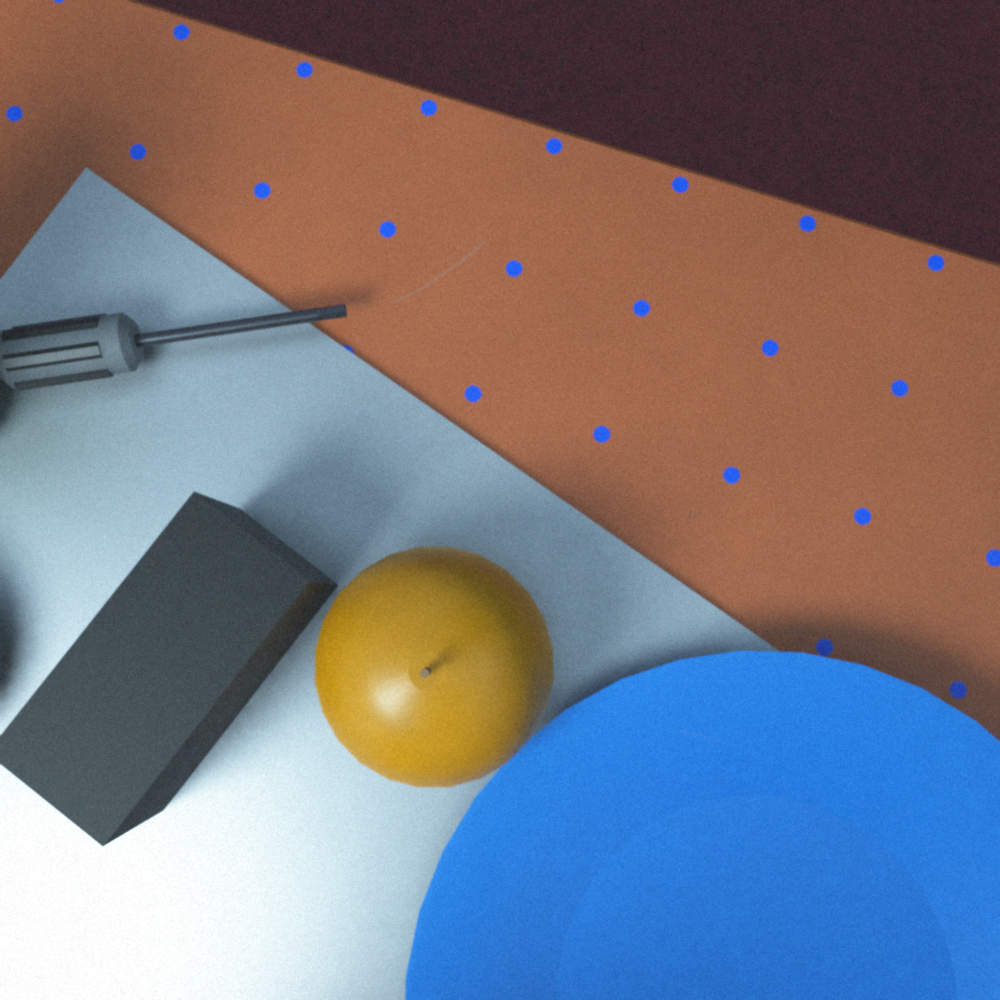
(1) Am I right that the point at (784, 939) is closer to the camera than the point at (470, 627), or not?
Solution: No.
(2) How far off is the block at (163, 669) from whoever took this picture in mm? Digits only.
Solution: 336
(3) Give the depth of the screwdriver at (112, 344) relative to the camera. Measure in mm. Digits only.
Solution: 385
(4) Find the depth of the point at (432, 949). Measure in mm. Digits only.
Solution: 365
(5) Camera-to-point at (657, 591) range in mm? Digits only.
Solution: 397
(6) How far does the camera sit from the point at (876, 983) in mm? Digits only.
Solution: 379
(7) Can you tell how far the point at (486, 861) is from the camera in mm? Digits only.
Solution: 371
